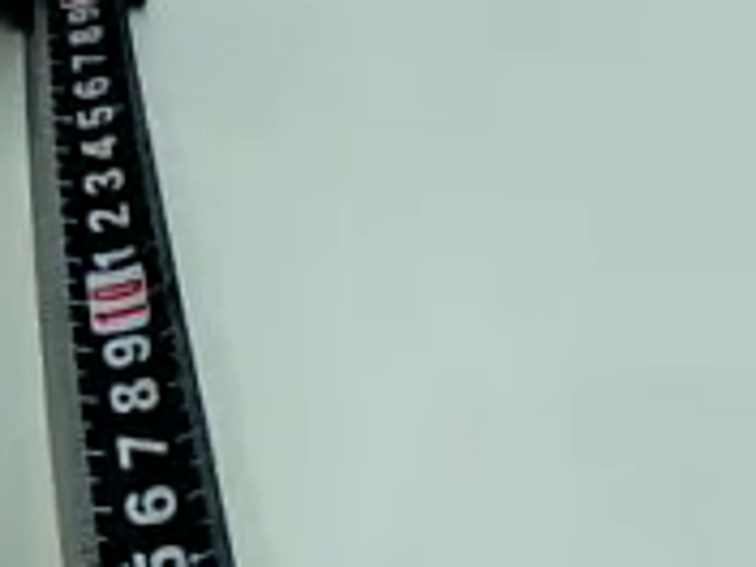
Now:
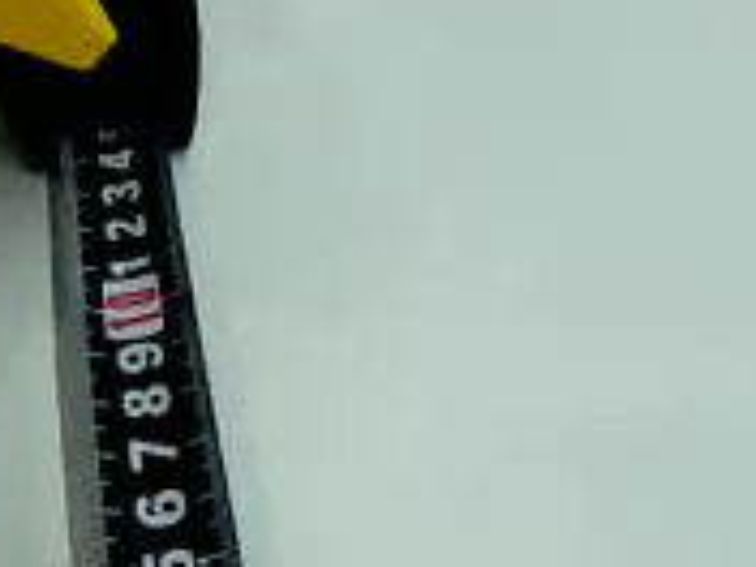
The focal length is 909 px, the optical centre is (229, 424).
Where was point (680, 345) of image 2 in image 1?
[602, 178]
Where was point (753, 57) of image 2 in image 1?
out of view
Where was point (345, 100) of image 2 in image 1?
out of view
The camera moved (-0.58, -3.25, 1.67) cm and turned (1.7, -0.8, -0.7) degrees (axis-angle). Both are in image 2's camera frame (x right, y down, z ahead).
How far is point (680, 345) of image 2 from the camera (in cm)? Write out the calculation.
Same point in image 1: (602, 178)
Lens distortion: too large to triangulate
Depth ≈ 16.9 cm
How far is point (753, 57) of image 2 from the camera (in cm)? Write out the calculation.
Same point in image 1: out of view, so can't triangulate
Depth ≈ 21.7 cm
